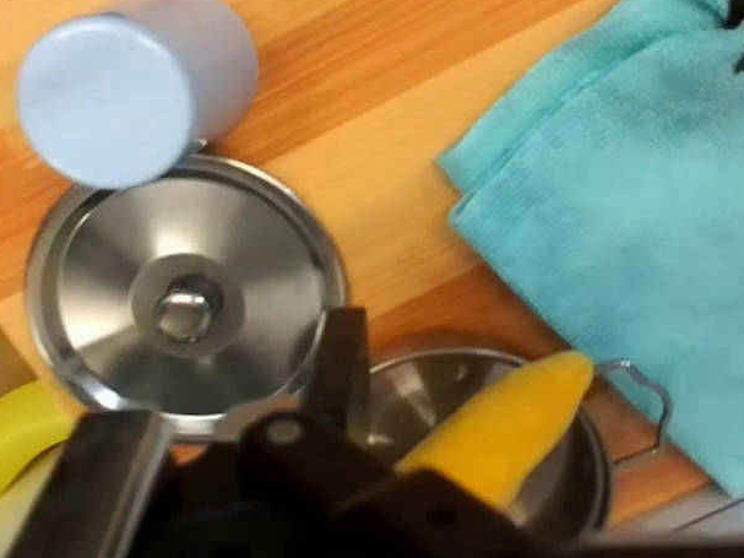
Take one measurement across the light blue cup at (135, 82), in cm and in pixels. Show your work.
True size ≈ 3.5 cm
Edges: (101, 13), (176, 162)
Size in the image = √((176 - 101)² + (162 - 13)²) = 167 px
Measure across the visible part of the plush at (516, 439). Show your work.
True size ≈ 2.7 cm
Edges: (476, 396), (539, 464)
Size in the image = √((539 - 476)² + (464 - 396)²) = 93 px
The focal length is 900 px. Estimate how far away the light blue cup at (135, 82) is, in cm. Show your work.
Distance = focal length · true size / size in the image = 900 · 3.5 / 167 = 18.9 cm
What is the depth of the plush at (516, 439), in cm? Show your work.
Distance = focal length · true size / size in the image = 900 · 2.7 / 93 = 26.1 cm
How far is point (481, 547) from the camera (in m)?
0.09
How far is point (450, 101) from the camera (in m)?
0.27
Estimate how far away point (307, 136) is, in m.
0.27
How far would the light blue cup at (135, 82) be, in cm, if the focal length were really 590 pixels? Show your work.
Distance = focal length · true size / size in the image = 590 · 3.5 / 167 = 12.4 cm
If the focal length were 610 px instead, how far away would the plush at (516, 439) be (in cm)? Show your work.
Distance = focal length · true size / size in the image = 610 · 2.7 / 93 = 17.7 cm
